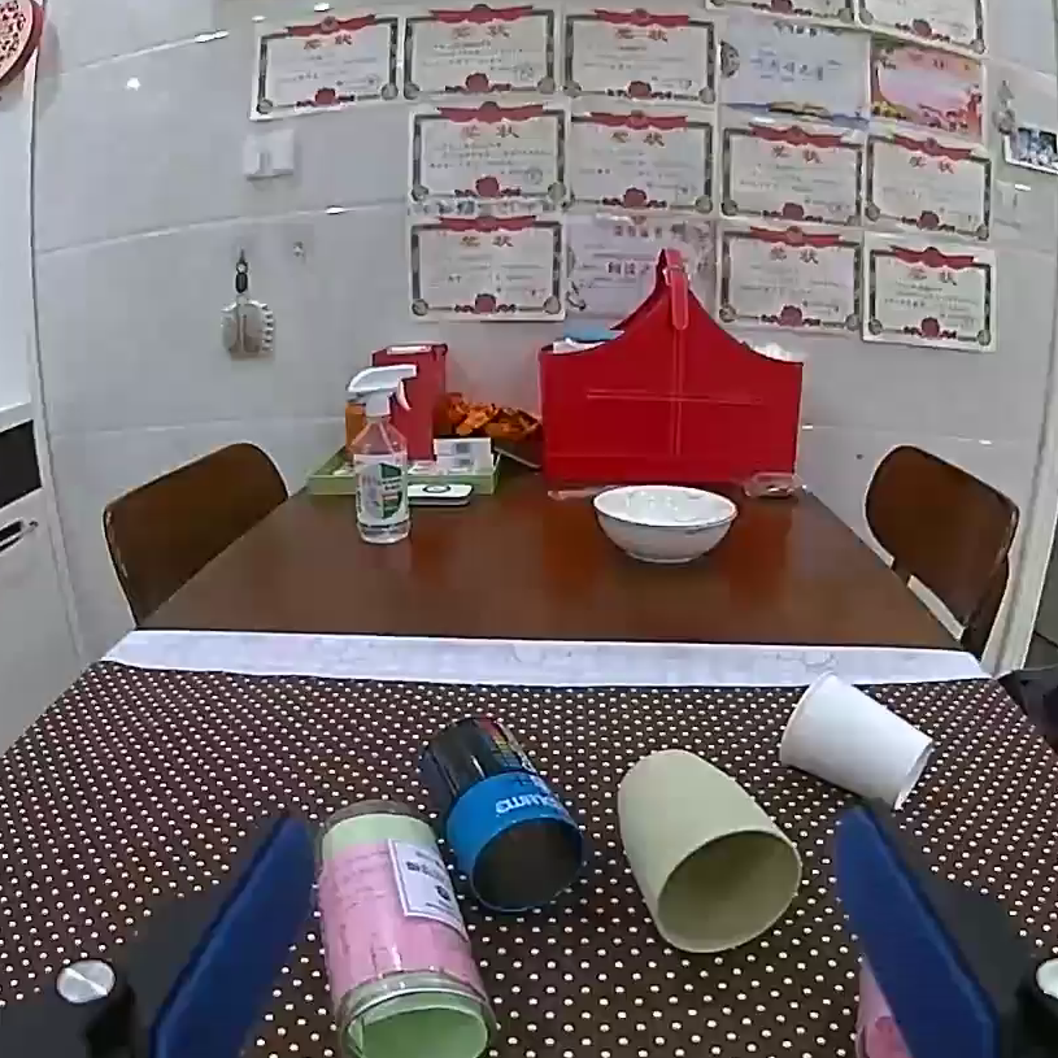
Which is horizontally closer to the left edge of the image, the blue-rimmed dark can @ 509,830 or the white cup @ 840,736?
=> the blue-rimmed dark can
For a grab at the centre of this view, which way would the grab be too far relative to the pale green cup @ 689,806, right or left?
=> left
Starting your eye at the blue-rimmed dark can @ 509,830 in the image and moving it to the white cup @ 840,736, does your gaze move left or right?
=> right
